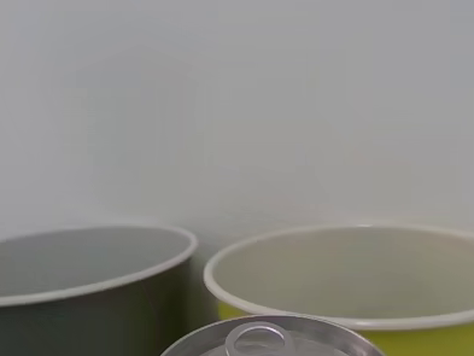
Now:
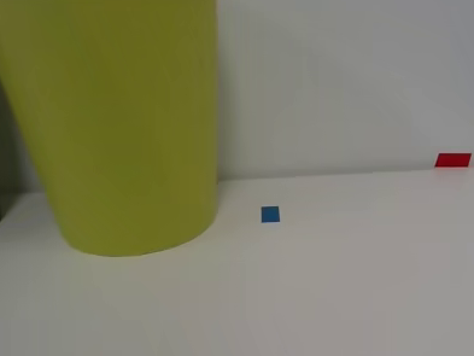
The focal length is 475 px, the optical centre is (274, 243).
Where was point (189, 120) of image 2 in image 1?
out of view
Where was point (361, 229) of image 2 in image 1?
out of view
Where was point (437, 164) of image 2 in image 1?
out of view
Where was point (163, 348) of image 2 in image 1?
out of view
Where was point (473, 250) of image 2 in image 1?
out of view
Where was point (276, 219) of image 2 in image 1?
out of view
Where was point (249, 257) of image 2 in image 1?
out of view
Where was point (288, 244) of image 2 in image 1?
out of view
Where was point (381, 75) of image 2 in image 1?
out of view
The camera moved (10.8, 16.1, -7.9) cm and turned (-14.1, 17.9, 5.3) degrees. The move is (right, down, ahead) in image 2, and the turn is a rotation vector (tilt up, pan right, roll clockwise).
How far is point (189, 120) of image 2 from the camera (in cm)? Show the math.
In image 1: out of view, so can't triangulate
Estimated depth ~ 40.4 cm
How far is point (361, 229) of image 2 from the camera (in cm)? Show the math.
In image 1: out of view, so can't triangulate
Estimated depth ~ 46.2 cm
